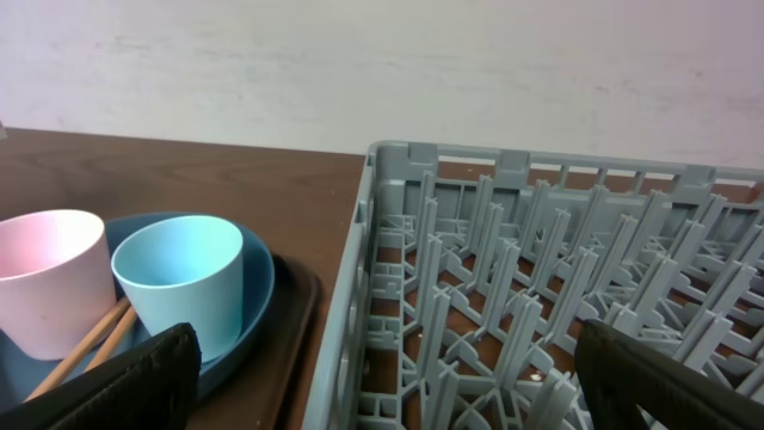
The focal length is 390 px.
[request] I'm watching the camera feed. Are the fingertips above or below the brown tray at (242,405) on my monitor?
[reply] above
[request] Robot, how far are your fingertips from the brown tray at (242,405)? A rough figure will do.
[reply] 195 mm
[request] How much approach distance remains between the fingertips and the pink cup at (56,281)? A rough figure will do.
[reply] 117 mm
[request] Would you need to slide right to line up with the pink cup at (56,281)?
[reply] no
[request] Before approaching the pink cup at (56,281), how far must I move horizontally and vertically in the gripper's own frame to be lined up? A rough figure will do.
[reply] left by 191 mm / down by 60 mm
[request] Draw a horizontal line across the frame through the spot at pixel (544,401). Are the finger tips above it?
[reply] yes
